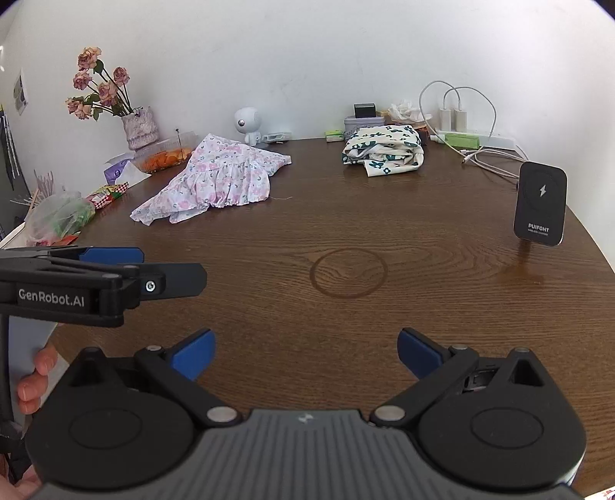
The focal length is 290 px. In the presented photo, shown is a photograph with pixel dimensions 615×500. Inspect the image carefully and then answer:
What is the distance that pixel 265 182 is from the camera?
47.6cm

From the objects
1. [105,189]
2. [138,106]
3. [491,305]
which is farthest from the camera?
[138,106]

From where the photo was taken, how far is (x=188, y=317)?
0.267m

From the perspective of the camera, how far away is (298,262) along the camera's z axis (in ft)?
1.020

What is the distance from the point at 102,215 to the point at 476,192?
840mm

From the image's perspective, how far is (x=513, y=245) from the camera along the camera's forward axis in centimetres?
27.2

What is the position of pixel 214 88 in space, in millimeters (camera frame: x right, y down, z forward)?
(-308, -571, 790)

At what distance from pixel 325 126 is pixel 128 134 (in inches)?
29.51

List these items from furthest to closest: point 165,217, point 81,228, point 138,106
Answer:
point 138,106, point 81,228, point 165,217

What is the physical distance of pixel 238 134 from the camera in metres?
0.868

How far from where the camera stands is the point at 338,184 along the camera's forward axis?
472mm

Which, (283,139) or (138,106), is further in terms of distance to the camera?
(138,106)

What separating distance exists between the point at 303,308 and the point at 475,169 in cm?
44.4

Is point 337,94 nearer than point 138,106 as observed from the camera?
Yes

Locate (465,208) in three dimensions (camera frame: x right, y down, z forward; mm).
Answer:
(219, -73, 350)

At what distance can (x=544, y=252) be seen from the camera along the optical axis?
252mm

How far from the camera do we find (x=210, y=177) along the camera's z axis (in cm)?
49.3

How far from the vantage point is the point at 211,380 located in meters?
0.205

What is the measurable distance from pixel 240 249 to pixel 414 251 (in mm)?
207

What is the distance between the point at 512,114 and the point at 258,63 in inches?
28.98

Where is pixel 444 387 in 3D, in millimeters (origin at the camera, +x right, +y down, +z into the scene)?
(36, 33, 64)

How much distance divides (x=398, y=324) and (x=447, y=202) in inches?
9.38

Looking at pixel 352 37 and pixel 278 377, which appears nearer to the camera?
pixel 278 377
